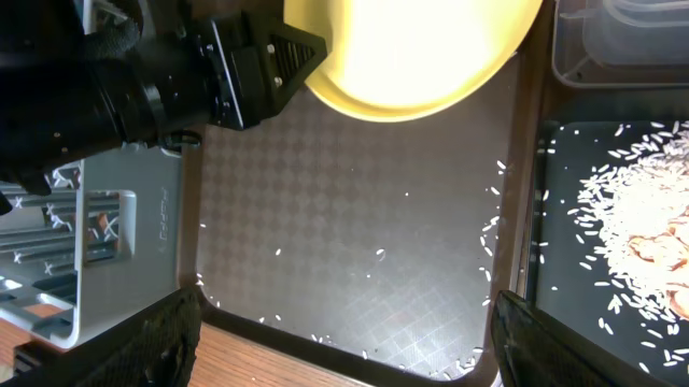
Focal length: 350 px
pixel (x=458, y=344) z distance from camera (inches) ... 9.7
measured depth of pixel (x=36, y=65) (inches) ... 6.1
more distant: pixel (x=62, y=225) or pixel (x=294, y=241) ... pixel (x=62, y=225)
